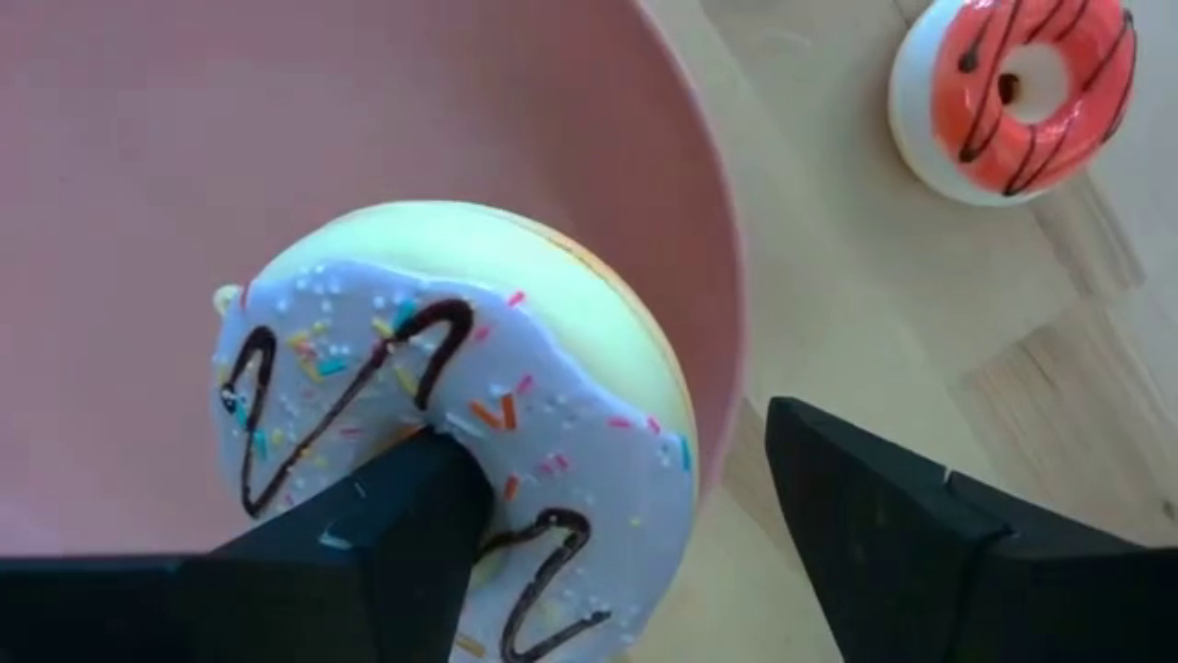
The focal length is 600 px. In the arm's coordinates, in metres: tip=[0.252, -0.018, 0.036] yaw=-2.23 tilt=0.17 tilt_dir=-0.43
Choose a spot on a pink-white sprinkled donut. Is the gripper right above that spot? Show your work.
Pink-white sprinkled donut: at (451, 424)
Going straight down, the gripper lands at: (641, 433)
Gap right in the image ≈ -0.027 m
Gap up in the image ≈ 0.011 m
Image right, in the arm's axes = (cos(yaw), sin(yaw)) = (cos(-2.23), sin(-2.23)) = (-0.612, -0.790)
Image up, in the arm's axes = (-sin(yaw), cos(yaw)) = (0.790, -0.612)
Move = gap right * image right + gap up * image up = -0.027 * (-0.612, -0.790) + 0.011 * (0.790, -0.612) = (0.025, 0.015) m
New position = tip + move = (0.252, -0.018) + (0.025, 0.015) = (0.277, -0.003) m
Length of the move = sqrt(0.025^2 + 0.015^2) = 0.029 m
Lined up (within 0.02 m)? 0.029 >= 0.02, so no
